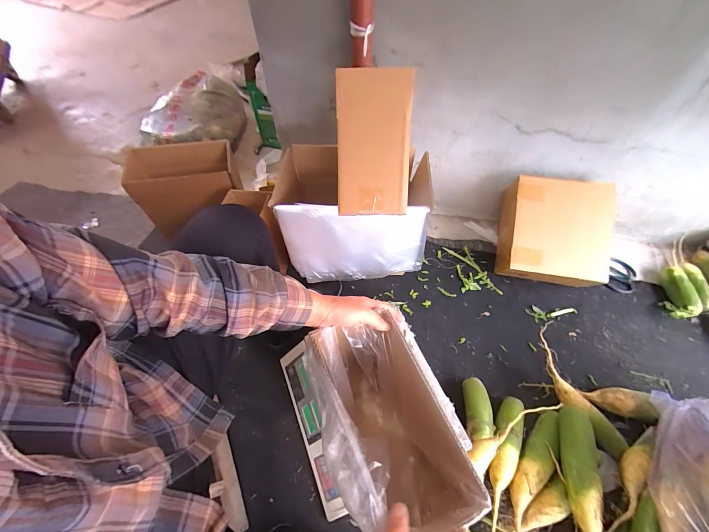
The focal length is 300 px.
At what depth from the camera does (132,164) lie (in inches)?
35.16

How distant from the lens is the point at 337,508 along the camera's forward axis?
57.1cm

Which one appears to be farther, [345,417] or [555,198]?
[555,198]

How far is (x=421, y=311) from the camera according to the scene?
838mm

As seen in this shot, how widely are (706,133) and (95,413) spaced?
1280mm

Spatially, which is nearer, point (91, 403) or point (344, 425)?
point (91, 403)

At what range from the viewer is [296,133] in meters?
0.951

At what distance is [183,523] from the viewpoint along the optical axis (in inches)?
11.85

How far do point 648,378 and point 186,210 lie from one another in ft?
4.197

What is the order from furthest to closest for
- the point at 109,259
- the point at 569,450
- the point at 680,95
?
the point at 680,95 → the point at 569,450 → the point at 109,259

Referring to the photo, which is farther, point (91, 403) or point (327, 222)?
point (327, 222)

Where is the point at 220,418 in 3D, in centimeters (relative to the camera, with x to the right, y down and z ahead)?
(-19.3, 22.0, 43.5)

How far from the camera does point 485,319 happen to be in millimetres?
829

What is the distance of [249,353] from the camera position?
76.5 cm

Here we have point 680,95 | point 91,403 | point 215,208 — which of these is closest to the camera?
point 91,403

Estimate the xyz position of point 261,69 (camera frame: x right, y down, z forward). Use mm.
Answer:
(-260, -549, 842)

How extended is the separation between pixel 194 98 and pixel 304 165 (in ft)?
2.372

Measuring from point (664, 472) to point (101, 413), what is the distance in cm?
81.9

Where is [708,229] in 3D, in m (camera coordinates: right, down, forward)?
(1.102, -0.113, 0.939)

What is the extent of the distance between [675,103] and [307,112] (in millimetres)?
920

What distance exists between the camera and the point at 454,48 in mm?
653

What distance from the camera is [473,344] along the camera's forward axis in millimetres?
790

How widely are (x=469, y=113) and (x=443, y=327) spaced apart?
56.9 centimetres
